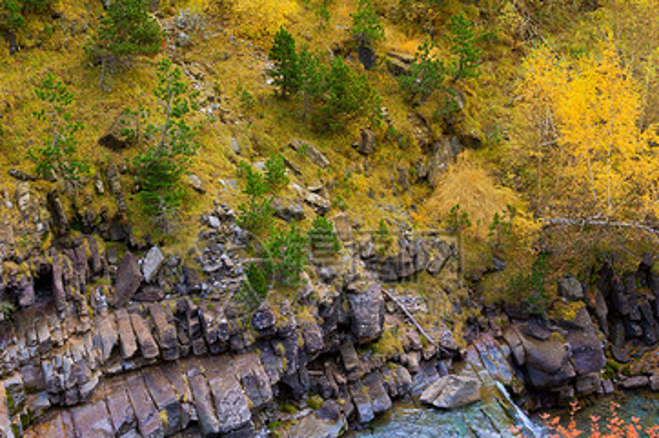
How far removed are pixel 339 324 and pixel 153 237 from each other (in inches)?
306

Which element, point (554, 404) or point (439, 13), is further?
point (439, 13)

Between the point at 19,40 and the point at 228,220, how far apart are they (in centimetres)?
1234

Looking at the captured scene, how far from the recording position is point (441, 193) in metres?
40.8

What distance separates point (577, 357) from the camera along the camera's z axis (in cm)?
3745

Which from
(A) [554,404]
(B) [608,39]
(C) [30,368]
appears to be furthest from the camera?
(B) [608,39]

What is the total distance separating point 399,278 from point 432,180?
6.23 m

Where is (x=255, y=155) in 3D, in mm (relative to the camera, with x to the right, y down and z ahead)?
(-3123, -2644, 38595)

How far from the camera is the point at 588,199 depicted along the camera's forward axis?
3900cm

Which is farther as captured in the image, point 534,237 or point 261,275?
point 534,237

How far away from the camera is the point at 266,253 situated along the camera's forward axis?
33.6 m

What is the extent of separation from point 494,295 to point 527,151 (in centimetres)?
707

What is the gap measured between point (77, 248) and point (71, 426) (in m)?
6.73

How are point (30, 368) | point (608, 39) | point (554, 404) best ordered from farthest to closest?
point (608, 39)
point (554, 404)
point (30, 368)

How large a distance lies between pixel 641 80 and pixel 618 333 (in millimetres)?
11579

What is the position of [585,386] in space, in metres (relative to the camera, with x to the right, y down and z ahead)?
(10.61, 6.98, 37.41)

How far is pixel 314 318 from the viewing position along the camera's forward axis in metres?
33.9

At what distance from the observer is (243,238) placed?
34274mm

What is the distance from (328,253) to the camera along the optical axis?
35609 mm

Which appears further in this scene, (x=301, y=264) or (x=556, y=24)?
(x=556, y=24)

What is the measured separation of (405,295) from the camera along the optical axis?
37.3 metres

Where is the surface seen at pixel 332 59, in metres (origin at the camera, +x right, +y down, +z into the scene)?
(0.12, -7.53, 43.63)

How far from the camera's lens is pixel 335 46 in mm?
44586
